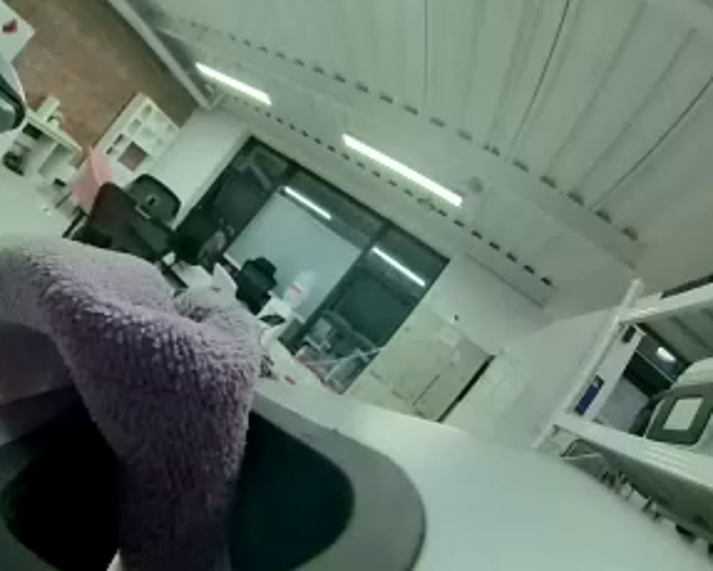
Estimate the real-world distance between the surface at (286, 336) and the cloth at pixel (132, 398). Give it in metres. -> 5.21 m
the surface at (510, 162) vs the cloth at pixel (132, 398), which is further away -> The surface at (510, 162)
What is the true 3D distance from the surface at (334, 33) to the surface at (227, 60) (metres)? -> 1.98 m
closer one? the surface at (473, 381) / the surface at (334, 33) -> The surface at (334, 33)
